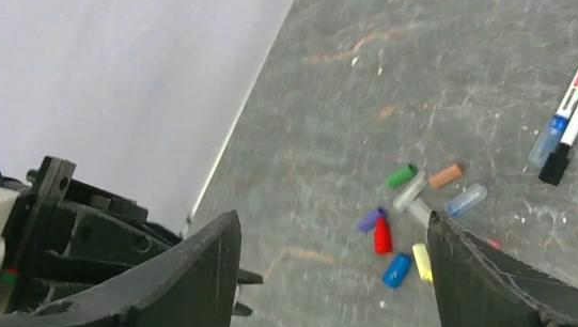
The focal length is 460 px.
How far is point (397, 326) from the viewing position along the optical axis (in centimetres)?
40.7

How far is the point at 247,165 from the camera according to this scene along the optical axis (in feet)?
2.159

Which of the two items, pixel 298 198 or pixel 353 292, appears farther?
pixel 298 198

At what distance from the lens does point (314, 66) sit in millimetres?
614

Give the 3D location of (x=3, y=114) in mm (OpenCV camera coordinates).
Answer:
(-355, -61, 618)

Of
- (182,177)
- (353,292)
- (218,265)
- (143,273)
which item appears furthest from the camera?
(182,177)

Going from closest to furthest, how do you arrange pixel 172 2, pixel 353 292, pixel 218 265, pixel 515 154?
pixel 218 265, pixel 515 154, pixel 353 292, pixel 172 2

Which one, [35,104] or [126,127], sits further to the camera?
[126,127]

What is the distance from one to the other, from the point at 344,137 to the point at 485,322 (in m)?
0.447

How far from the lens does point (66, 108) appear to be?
2.152ft

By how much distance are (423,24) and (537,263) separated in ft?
0.929

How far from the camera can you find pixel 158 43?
27.28 inches

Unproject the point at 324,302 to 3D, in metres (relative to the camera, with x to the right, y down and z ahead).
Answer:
(0.038, 0.145, 0.479)

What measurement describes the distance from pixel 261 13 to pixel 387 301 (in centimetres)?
52.8

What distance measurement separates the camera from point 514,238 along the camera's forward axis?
351 millimetres

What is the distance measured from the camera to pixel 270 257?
561 mm

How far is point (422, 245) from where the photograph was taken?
405 mm

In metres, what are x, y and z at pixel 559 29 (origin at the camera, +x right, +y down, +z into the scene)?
(0.233, -0.116, 0.375)

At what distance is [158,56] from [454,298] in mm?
660

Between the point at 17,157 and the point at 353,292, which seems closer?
the point at 353,292

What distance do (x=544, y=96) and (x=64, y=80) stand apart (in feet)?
1.905

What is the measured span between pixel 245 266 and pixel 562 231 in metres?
0.380

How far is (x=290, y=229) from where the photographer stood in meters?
0.553
